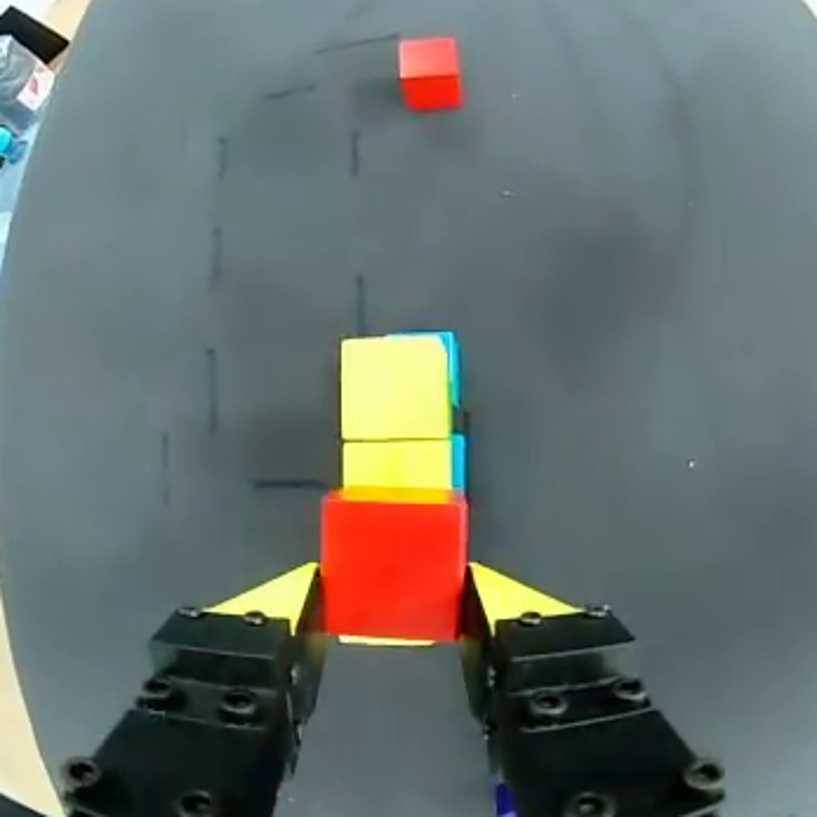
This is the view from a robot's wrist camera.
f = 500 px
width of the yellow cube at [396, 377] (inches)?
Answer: 1.2 inches.
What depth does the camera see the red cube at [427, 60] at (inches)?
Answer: 8.7 inches.
